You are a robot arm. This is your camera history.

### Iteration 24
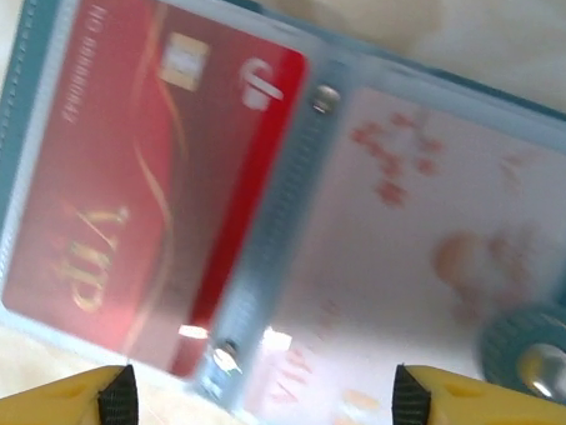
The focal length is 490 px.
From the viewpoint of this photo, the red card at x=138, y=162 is 0.115 m away.
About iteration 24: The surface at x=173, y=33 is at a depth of 0.108 m.

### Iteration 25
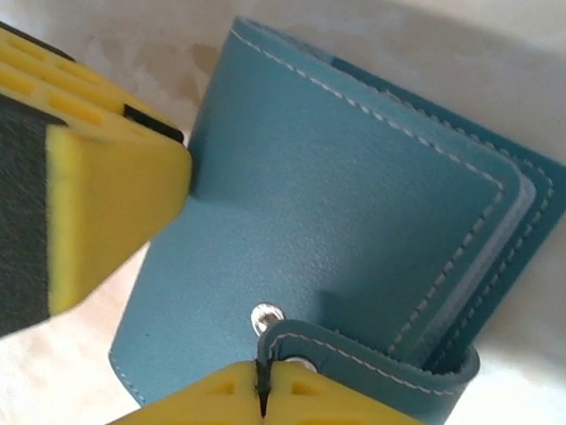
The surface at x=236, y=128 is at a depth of 0.094 m.
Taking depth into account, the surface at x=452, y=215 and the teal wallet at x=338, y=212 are 0.019 m apart.
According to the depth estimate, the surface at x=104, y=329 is 0.172 m from the camera.
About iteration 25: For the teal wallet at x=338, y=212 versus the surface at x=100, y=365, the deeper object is the surface at x=100, y=365.
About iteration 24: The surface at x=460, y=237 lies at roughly 0.112 m from the camera.
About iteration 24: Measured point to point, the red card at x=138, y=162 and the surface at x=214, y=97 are 0.024 m apart.
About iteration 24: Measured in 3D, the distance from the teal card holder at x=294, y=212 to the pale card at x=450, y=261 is 0.037 m.
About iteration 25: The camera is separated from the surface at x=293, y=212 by 0.090 m.
